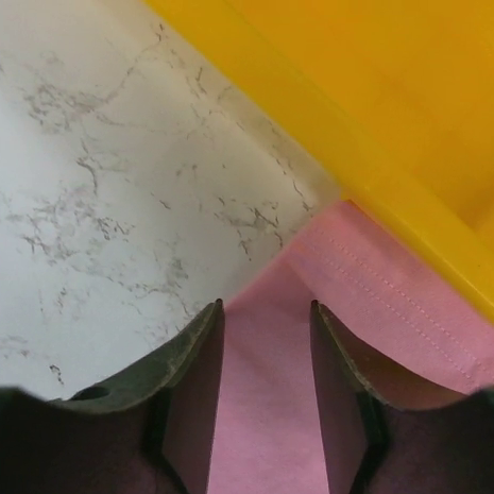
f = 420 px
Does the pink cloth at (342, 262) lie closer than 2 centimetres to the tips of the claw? no
